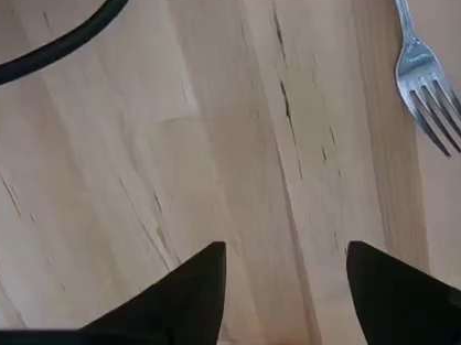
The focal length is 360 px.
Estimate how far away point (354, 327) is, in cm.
27.5
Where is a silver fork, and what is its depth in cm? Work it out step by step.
Position in the image: (430, 94)
Endpoints: (397, 88), (440, 65)
Size in the image = √((440 − 397)² + (88 − 65)²) = 49 px
Physical size ≈ 2.8 cm
Depth = focal length × physical size ÷ size in the image = 360 × 2.8 ÷ 49 = 20.6 cm
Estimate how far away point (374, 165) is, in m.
0.236
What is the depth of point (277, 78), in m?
0.220
